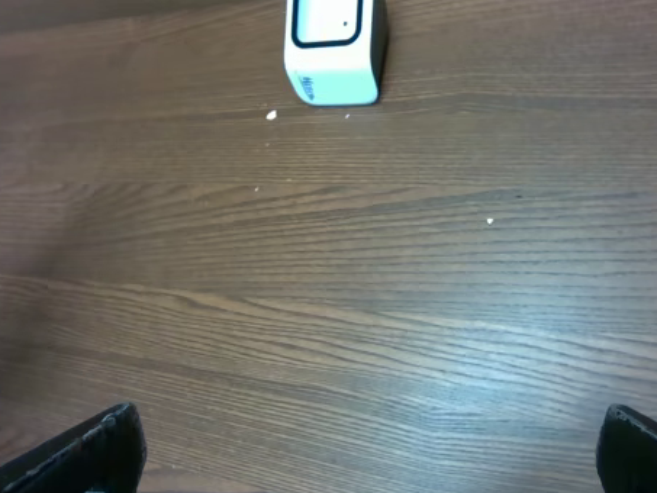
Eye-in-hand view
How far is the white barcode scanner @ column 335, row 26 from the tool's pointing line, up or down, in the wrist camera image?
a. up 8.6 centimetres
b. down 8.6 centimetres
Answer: a
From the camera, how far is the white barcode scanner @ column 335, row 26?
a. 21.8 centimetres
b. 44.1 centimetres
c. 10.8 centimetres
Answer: b
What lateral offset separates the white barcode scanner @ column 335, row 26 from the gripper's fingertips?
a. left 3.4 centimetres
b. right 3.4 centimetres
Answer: a
